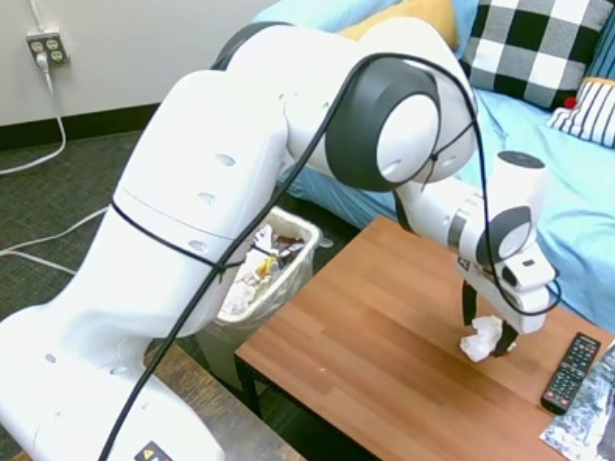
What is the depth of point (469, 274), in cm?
102.3
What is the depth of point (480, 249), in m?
0.81
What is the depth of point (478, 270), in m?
0.99
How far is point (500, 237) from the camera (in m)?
0.80
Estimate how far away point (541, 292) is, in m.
0.90
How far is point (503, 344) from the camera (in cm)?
98.9
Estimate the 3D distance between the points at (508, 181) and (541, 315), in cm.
21.8
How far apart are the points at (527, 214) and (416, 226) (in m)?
0.15
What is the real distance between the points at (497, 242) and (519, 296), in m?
0.13
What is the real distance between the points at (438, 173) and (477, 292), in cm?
44.5
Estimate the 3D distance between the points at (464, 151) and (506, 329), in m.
0.43
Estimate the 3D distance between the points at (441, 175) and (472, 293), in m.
0.44
